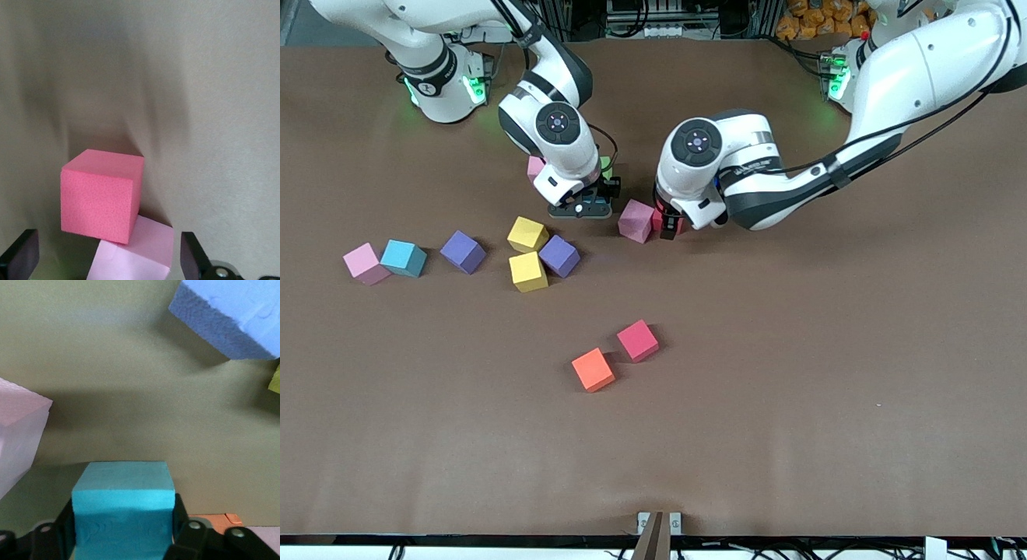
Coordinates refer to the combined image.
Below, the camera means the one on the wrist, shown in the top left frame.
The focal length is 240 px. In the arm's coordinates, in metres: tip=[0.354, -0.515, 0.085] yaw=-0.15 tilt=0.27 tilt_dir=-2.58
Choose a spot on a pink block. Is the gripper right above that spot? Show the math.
Pink block: pixel (132, 268)
Where the gripper would land: (121, 217)
Error right in the picture ≈ 0.009 m
Error up in the picture ≈ -0.049 m
Picture right, in the arm's axes = (cos(yaw), sin(yaw)) = (cos(-0.15), sin(-0.15)) = (0.989, -0.149)
Picture up, in the arm's axes = (-sin(yaw), cos(yaw)) = (0.149, 0.989)
Move = error right × picture right + error up × picture up = 0.009 × (0.989, -0.149) + (-0.049) × (0.149, 0.989) = (0.002, -0.050) m
Goal = tip + move = (0.354, -0.515) + (0.002, -0.050) = (0.356, -0.565) m
Length of the move = √(0.002² + (-0.050)²) = 0.050 m
Lined up (within 0.02 m)? 0.050 ≥ 0.02, so no
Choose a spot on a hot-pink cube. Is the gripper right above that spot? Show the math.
Hot-pink cube: pixel (101, 194)
Where the gripper would land: (121, 217)
Error right in the picture ≈ -0.015 m
Error up in the picture ≈ 0.020 m
Picture right, in the arm's axes = (cos(yaw), sin(yaw)) = (cos(-0.15), sin(-0.15)) = (0.989, -0.149)
Picture up, in the arm's axes = (-sin(yaw), cos(yaw)) = (0.149, 0.989)
Move = error right × picture right + error up × picture up = -0.015 × (0.989, -0.149) + 0.020 × (0.149, 0.989) = (-0.012, 0.022) m
Goal = tip + move = (0.354, -0.515) + (-0.012, 0.022) = (0.342, -0.493) m
Length of the move = √((-0.012)² + 0.022²) = 0.025 m
Lined up (within 0.02 m)? 0.025 ≥ 0.02, so no
